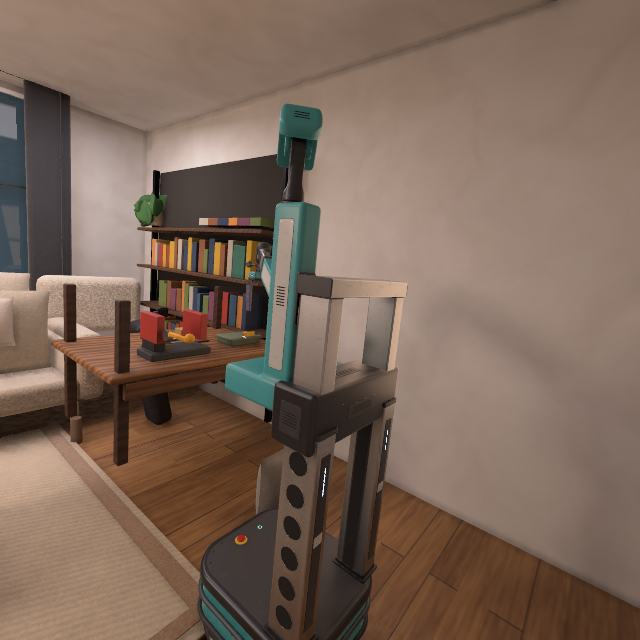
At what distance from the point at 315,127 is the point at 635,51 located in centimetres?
160.8

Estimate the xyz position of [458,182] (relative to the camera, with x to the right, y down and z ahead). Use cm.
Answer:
(76.4, -75.9, 196.0)

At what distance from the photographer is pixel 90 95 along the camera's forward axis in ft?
10.501

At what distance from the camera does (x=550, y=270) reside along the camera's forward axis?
1718 mm

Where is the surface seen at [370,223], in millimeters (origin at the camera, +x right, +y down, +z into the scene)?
(330, -630, 2317)

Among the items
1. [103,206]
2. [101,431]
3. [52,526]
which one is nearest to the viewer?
[52,526]

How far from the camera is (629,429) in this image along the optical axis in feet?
5.147

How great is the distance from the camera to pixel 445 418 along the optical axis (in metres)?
2.081

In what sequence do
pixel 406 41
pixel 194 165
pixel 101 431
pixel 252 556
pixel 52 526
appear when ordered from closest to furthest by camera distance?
pixel 252 556 → pixel 52 526 → pixel 406 41 → pixel 101 431 → pixel 194 165

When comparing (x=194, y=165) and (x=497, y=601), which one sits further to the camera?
(x=194, y=165)

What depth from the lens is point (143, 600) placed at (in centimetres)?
138.3

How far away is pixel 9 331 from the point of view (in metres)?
2.414

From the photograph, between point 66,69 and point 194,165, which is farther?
point 194,165

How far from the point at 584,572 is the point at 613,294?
1330 millimetres

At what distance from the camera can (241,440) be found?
270.6 centimetres

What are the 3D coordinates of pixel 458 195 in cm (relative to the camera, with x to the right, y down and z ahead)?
(76.6, -68.9, 196.4)

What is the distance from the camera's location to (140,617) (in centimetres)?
131.8

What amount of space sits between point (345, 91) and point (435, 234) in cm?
119.3

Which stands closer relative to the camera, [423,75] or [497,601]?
[497,601]

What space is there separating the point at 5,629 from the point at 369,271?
7.474 feet

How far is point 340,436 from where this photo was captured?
1.001 m

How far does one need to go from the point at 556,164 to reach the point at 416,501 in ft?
6.520

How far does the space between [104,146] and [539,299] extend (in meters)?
4.264
